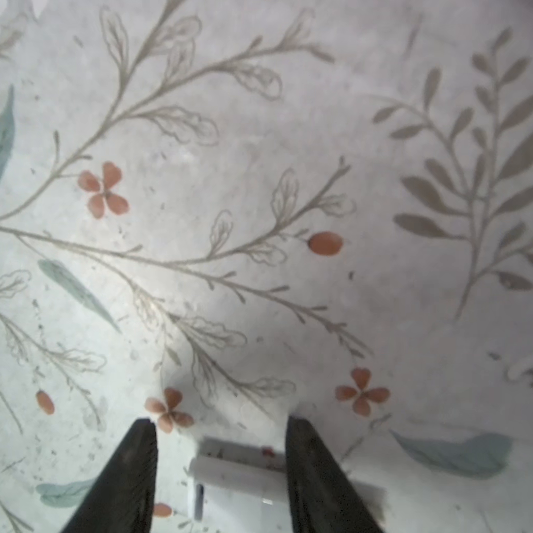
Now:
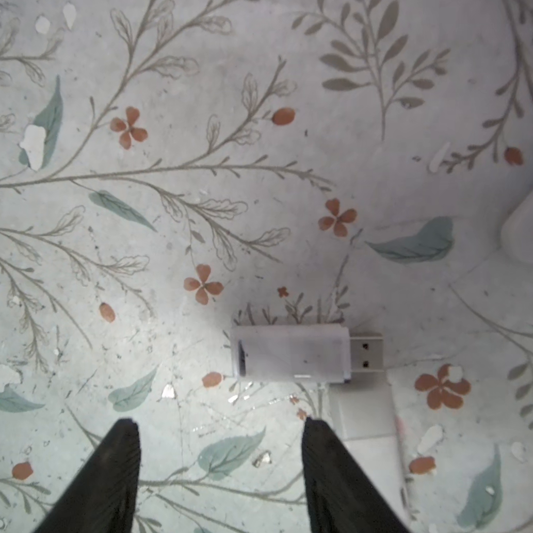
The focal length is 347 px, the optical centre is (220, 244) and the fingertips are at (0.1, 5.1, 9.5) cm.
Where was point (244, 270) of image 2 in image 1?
[225, 412]
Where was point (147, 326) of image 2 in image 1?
[92, 432]
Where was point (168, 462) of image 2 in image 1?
out of view
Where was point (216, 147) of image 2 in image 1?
[221, 255]
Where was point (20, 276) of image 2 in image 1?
out of view
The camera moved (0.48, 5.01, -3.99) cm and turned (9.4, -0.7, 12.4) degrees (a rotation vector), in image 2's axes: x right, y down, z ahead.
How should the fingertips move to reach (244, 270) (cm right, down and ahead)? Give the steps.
Match in image 1: (225, 412)
Lens distortion: small
With the camera's turn undone = (225, 412) rotated by (-9.4, 0.7, -12.4) degrees = (276, 483)
Parallax in y = 483 − 270 = 213 px
Pixels from centre = 483 − 244 = 239 px
Depth = (focal length × move down − pixels from centre × move ahead) ÷ parallax = (347 × 5.01 − 239 × (-3.99)) ÷ 213 = (1738.47 − (-953.61)) ÷ 213 = 2692.08 ÷ 213 = 12.6 cm
Right of the camera = (x − centre x) × depth ÷ focal length = (244 − 220) × 12.6 ÷ 347 = 0.9 cm
Down from the camera = (y − centre y) × depth ÷ focal length = (270 − 244) × 12.6 ÷ 347 = 0.9 cm
From the fingertips = (right, down, depth) − fingertips = (0.9, 0.9, 12.6) − (0.1, 5.1, 9.5) = (0.8, -4.2, 3.1) cm
Would the fingertips close on that exact spot? no
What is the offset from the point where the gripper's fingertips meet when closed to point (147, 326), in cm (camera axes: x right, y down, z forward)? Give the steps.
Match in image 1: (92, 432)
Lens distortion: small
With the camera's turn undone = (92, 432) rotated by (-9.4, 0.7, -12.4) degrees = (137, 539)
Parallax in y = 539 − 326 = 213 px
Pixels from centre = 539 − 244 = 295 px
Depth = (focal length × move down − pixels from centre × move ahead) ÷ parallax = (347 × 5.01 − 295 × (-3.99)) ÷ 213 = (1738.47 − (-1177.05)) ÷ 213 = 2915.52 ÷ 213 = 13.7 cm
Right of the camera ≈ -2.9 cm
Down from the camera ≈ 3.0 cm
From the fingertips = (right, down, depth) − fingertips = (-2.9, 3.0, 13.7) − (0.1, 5.1, 9.5) = (-3.0, -2.1, 4.2) cm
Would the fingertips close on that exact spot? no
